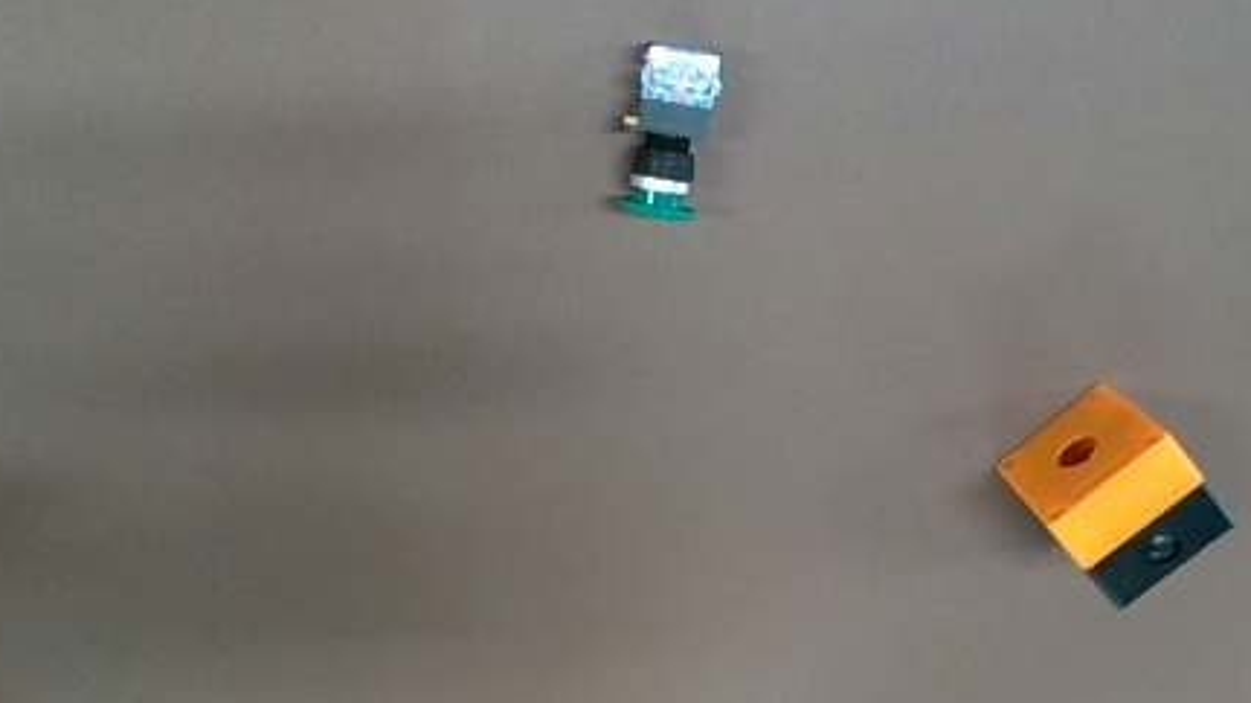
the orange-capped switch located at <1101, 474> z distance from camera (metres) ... 0.541
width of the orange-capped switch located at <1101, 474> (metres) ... 0.071
